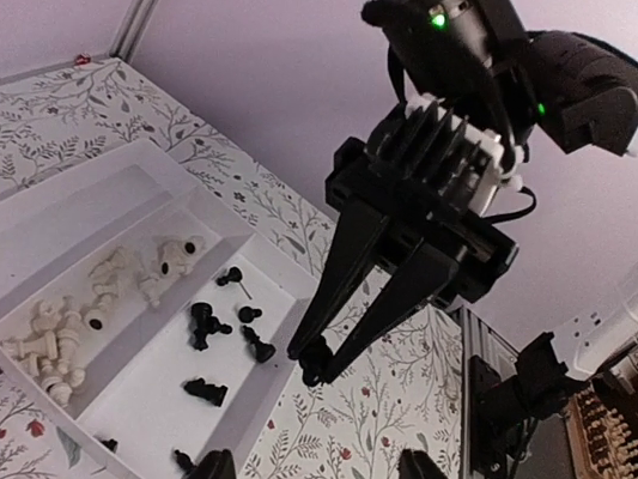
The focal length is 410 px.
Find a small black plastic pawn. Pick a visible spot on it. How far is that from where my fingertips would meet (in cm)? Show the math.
Where the fingertips would meet: at (317, 469), depth ≈ 9.4 cm
Small black plastic pawn: at (262, 351), depth ≈ 34.9 cm
Ahead = object depth - fingertip depth = 34.9 - 9.4 = 25.5 cm
Right of the fingertips ≈ -4.7 cm
Down from the fingertips ≈ 2.6 cm
Distance = √(ahead² + right² + down²) = √(25.5² + (-4.7)² + 2.6²) = 26.1 cm
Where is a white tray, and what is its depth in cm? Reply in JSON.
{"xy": [30, 249], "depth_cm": 27.4}
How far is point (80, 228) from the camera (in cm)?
31.9
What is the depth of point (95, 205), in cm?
34.4
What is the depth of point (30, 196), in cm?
27.4
